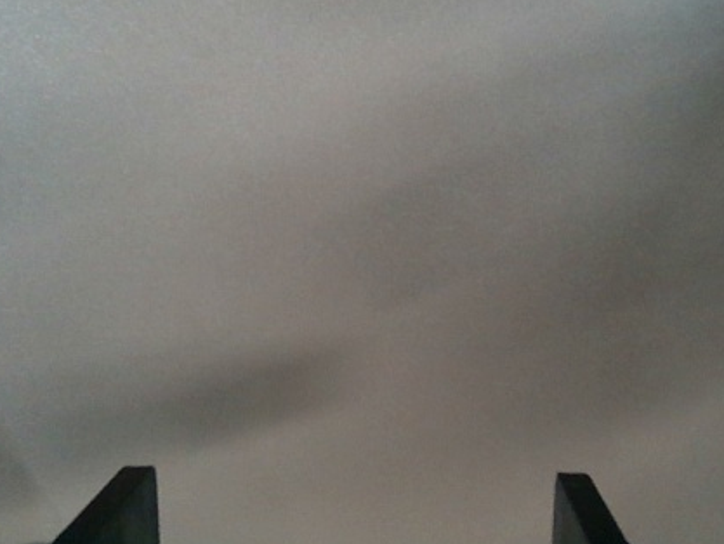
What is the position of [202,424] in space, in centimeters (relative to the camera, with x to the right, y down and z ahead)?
(-5.8, 5.6, 25.2)

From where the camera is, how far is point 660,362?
0.901 feet

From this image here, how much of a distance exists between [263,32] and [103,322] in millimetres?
110

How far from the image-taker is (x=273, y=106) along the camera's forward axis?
213 mm

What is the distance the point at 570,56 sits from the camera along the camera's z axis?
221 millimetres

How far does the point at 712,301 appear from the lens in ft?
0.877

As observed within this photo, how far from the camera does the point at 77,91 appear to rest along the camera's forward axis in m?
0.203

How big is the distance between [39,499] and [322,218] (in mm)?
147

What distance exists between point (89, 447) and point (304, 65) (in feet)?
0.510

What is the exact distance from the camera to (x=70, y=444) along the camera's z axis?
0.247m

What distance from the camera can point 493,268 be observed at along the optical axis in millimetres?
246

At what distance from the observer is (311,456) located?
0.264m

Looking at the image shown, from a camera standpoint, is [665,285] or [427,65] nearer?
[427,65]

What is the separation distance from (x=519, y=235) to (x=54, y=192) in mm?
156

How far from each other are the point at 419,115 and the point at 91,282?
12.1cm

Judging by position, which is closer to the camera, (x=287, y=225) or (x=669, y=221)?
(x=287, y=225)

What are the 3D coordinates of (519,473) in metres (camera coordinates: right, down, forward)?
(0.067, 0.085, 0.285)

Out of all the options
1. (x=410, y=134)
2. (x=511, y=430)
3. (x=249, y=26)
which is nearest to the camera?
(x=249, y=26)

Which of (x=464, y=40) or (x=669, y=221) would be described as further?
(x=669, y=221)

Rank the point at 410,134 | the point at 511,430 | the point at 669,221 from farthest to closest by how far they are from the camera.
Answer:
the point at 511,430 > the point at 669,221 > the point at 410,134

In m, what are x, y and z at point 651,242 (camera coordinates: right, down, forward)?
(0.112, -0.011, 0.252)

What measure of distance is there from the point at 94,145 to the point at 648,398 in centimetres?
23.5

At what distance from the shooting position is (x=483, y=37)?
214 mm
